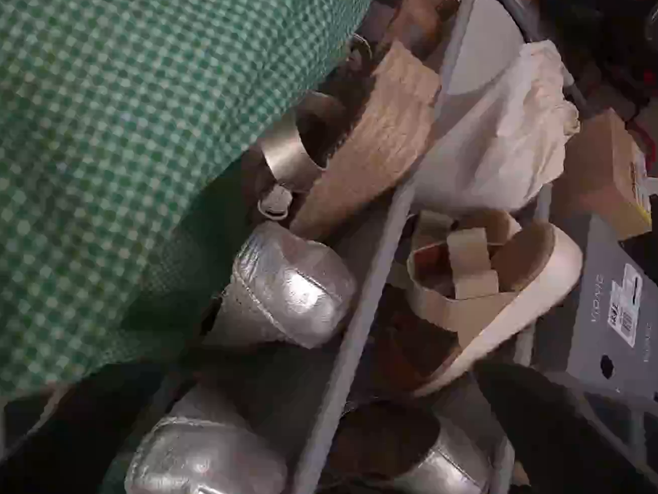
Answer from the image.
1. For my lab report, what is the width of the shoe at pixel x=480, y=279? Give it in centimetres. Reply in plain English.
The shoe at pixel x=480, y=279 is approximately 19.3 centimetres in width.
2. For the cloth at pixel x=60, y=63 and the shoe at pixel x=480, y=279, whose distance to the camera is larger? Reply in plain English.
Ranking the cloth at pixel x=60, y=63 and the shoe at pixel x=480, y=279 by depth, the farther comes out as the shoe.
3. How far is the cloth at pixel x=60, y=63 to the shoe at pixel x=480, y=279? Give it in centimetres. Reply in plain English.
Going straight from the cloth at pixel x=60, y=63 to the shoe at pixel x=480, y=279 covers 33.0 centimetres.
